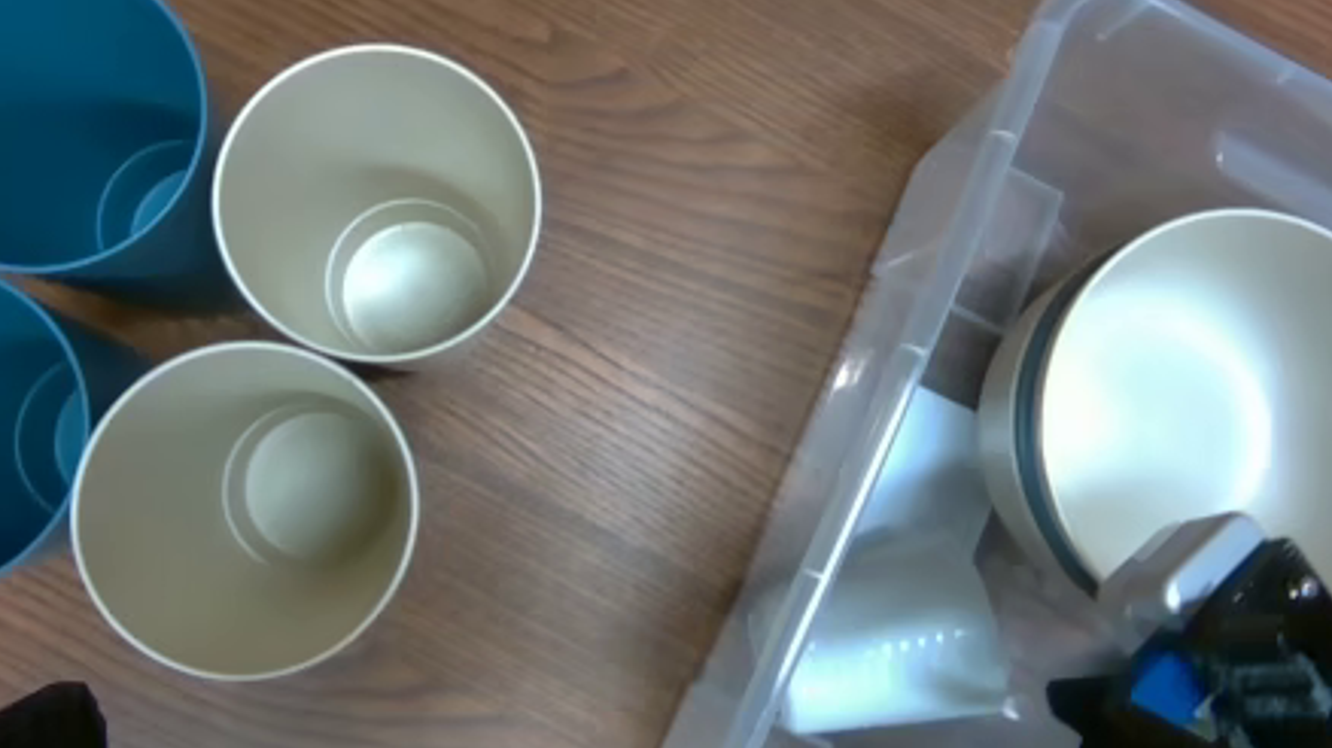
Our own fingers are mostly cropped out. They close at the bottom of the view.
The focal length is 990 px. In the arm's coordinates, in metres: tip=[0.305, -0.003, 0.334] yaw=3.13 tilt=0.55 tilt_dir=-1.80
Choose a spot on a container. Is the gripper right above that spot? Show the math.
Container: pixel (1148, 123)
Where the gripper would land: (493, 526)
Offset right in the image ≈ 0.256 m
Offset up in the image ≈ 0.166 m
Image right, in the arm's axes = (cos(yaw), sin(yaw)) = (cos(3.13), sin(3.13)) = (-1.000, 0.012)
Image up, in the arm's axes = (-sin(yaw), cos(yaw)) = (-0.012, -1.000)
Move = offset right × image right + offset up × image up = 0.256 × (-1.000, 0.012) + 0.166 × (-0.012, -1.000) = (-0.258, -0.163) m
New position = tip + move = (0.305, -0.003) + (-0.258, -0.163) = (0.047, -0.166) m
Length of the move = √((-0.258)² + (-0.163)²) = 0.305 m
Lined up (within 0.02 m)? 0.305 ≥ 0.02, so no
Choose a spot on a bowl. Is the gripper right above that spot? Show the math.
Bowl: pixel (1214, 381)
Where the gripper would land: (493, 526)
Offset right in the image ≈ 0.322 m
Offset up in the image ≈ 0.067 m
Image right, in the arm's axes = (cos(yaw), sin(yaw)) = (cos(3.13), sin(3.13)) = (-1.000, 0.012)
Image up, in the arm's axes = (-sin(yaw), cos(yaw)) = (-0.012, -1.000)
Move = offset right × image right + offset up × image up = 0.322 × (-1.000, 0.012) + 0.067 × (-0.012, -1.000) = (-0.323, -0.063) m
New position = tip + move = (0.305, -0.003) + (-0.323, -0.063) = (-0.018, -0.066) m
Length of the move = √((-0.323)² + (-0.063)²) = 0.329 m
Lined up (within 0.02 m)? 0.329 ≥ 0.02, so no
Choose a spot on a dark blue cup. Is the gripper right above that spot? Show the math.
Dark blue cup: pixel (31, 98)
Where the gripper would land: (493, 526)
Offset right in the image ≈ -0.159 m
Offset up in the image ≈ 0.147 m
Image right, in the arm's axes = (cos(yaw), sin(yaw)) = (cos(3.13), sin(3.13)) = (-1.000, 0.012)
Image up, in the arm's axes = (-sin(yaw), cos(yaw)) = (-0.012, -1.000)
Move = offset right × image right + offset up × image up = -0.159 × (-1.000, 0.012) + 0.147 × (-0.012, -1.000) = (0.157, -0.149) m
New position = tip + move = (0.305, -0.003) + (0.157, -0.149) = (0.462, -0.152) m
Length of the move = √(0.157² + (-0.149)²) = 0.216 m
Lined up (within 0.02 m)? 0.216 ≥ 0.02, so no
